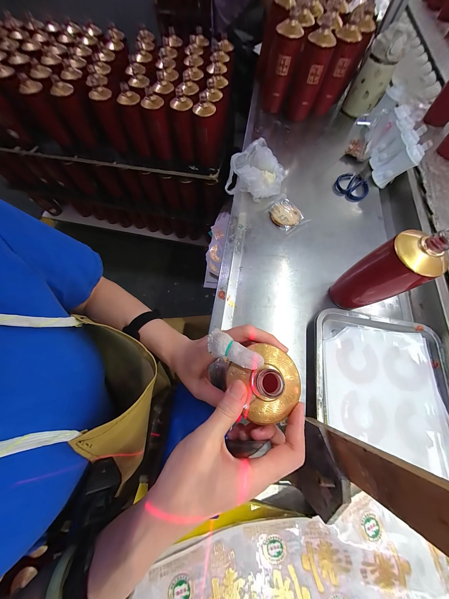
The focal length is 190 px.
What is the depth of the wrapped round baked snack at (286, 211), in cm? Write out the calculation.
Edge pixels: (272, 200), (298, 227)
Actual size ≈ 9.5 cm
Size in pixels = √((298 − 272)² + (227 − 200)²) = 37 px
Depth = focal length × actual size ÷ size in pixels = 190 × 9.5 ÷ 37 = 48.8 cm
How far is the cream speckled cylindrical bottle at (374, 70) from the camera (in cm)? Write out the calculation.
Edge pixels: (401, 23), (352, 118)
Actual size ≈ 34.1 cm
Size in pixels = √((401 − 352)² + (118 − 23)²) = 107 px
Depth = focal length × actual size ÷ size in pixels = 190 × 34.1 ÷ 107 = 60.6 cm
